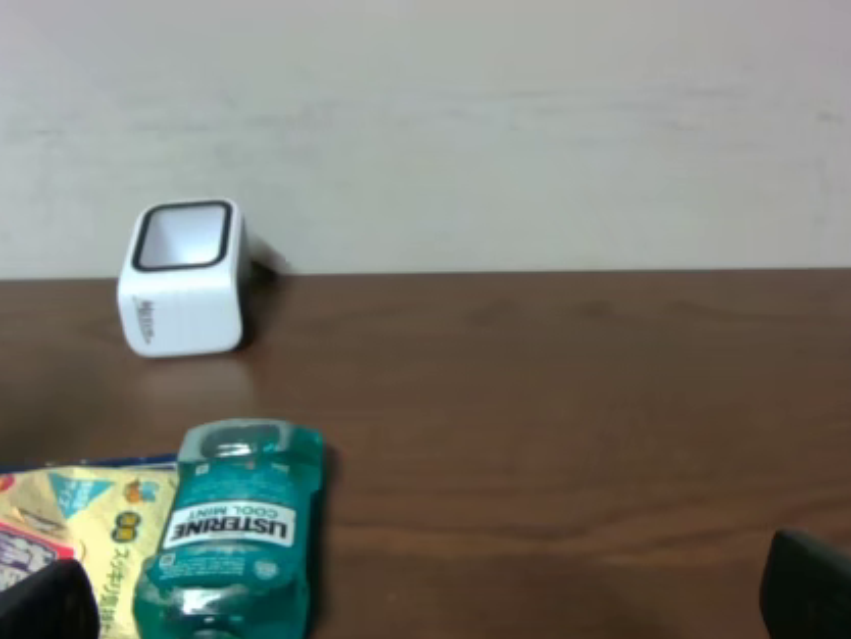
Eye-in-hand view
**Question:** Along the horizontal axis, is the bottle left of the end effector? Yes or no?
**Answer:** Yes.

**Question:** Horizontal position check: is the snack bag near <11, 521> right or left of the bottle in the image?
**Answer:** Left.

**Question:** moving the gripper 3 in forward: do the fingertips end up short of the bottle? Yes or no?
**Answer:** Yes.

